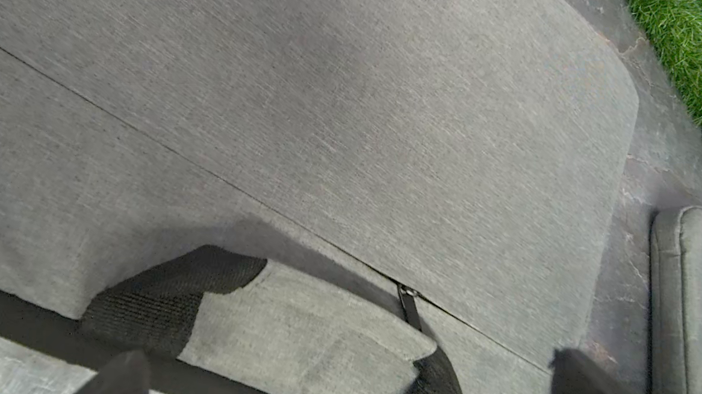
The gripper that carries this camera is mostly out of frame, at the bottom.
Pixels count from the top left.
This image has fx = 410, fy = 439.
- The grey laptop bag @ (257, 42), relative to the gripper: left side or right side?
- Left.
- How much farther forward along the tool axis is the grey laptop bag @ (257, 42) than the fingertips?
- The grey laptop bag @ (257, 42): 5.4 in.
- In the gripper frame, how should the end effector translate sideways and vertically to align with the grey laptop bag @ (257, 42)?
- Shift 1.5 in left and 1.6 in up.
